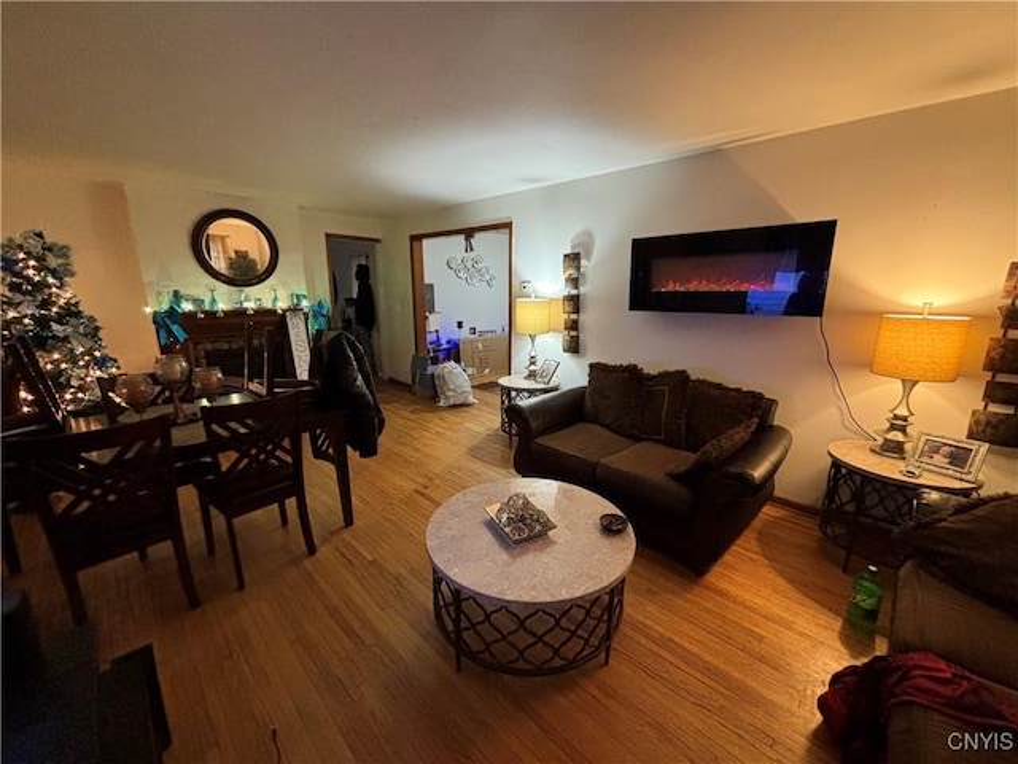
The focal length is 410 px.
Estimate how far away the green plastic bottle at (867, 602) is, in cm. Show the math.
Edges: (872, 565), (859, 629)
Physical size ≈ 28.4 cm
Apparent size = √((872 - 859)² + (629 - 565)²) = 65 px
Depth = focal length × physical size / apparent size = 410 × 28.4 / 65 = 179.1 cm
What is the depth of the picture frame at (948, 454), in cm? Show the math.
Edges: (914, 446), (983, 464)
Physical size ≈ 34.0 cm
Apparent size = √((983 - 914)² + (464 - 446)²) = 71 px
Depth = focal length × physical size / apparent size = 410 × 34.0 / 71 = 196.3 cm
